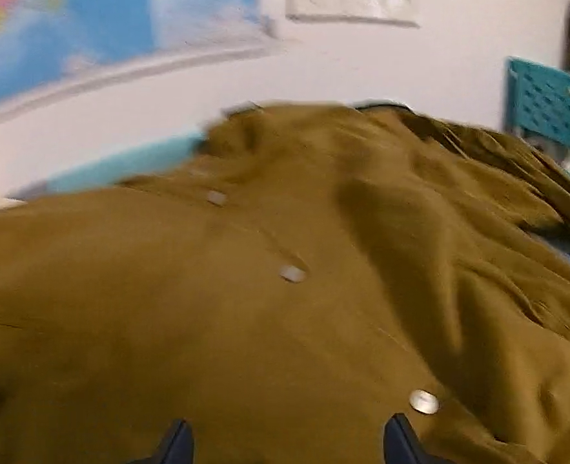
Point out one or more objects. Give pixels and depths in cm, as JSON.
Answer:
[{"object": "turquoise-covered table", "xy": [131, 165], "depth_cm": 46.0}, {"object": "turquoise basket", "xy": [557, 100], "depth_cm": 70.6}, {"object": "large olive-brown button shirt", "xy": [260, 320], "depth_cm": 23.8}]

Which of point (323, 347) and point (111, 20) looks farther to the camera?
point (111, 20)

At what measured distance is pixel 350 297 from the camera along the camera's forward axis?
0.254 metres

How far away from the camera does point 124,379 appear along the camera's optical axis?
0.199 meters

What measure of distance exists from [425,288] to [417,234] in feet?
0.183

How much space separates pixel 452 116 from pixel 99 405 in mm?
797

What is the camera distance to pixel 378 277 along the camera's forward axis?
27.1cm

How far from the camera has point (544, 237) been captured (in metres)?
0.332

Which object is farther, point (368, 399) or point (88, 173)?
point (88, 173)

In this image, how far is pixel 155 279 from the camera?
0.891 feet

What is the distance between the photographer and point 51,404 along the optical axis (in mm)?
179

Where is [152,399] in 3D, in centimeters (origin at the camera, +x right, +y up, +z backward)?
(-7.2, -8.6, -19.0)

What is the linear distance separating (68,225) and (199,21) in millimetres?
306

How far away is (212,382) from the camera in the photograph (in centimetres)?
19.9

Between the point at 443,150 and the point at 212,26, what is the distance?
31.9 centimetres

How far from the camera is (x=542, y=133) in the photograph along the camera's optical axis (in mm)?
774

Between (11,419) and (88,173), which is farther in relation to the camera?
(88,173)

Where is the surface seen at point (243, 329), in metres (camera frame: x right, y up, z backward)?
(-0.025, -0.058, -0.231)
